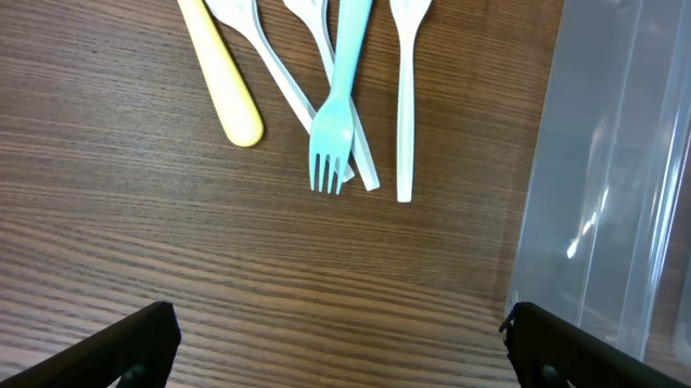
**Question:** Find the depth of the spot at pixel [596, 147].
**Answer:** It's roughly 236 millimeters from the lens.

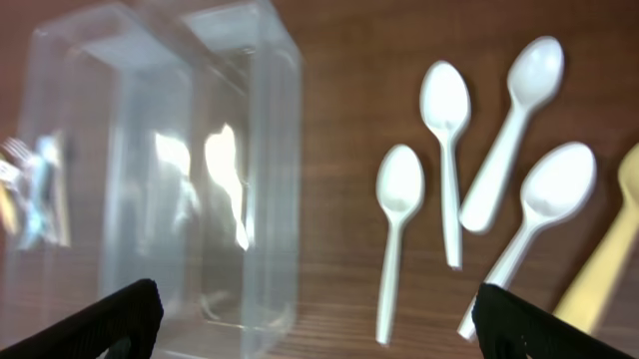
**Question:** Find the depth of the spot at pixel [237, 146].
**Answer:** It's roughly 345 millimeters from the lens.

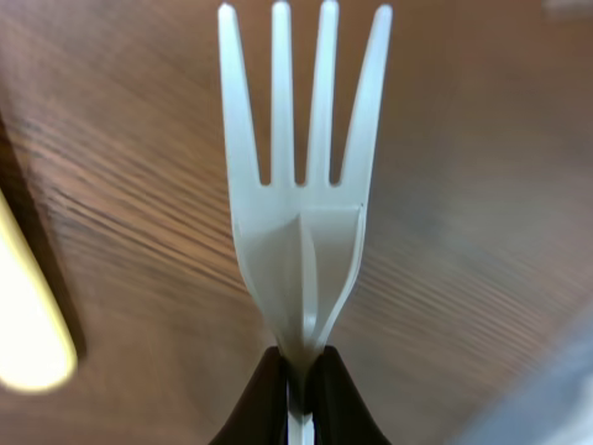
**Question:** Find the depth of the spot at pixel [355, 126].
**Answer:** It's roughly 102 millimeters from the lens.

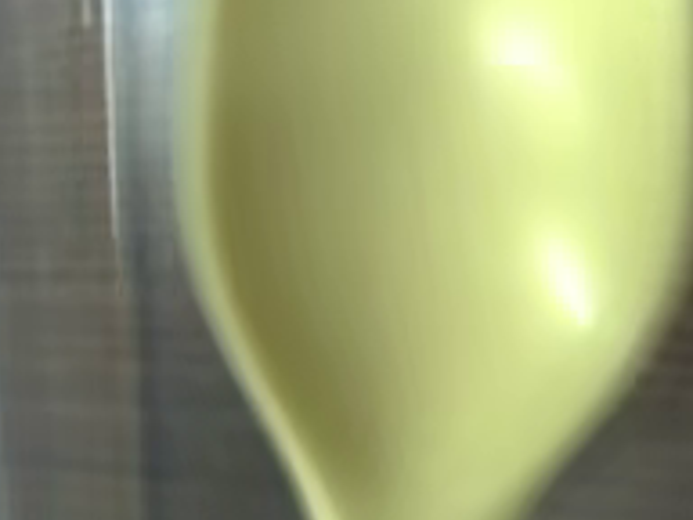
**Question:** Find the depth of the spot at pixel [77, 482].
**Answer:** It's roughly 180 millimeters from the lens.

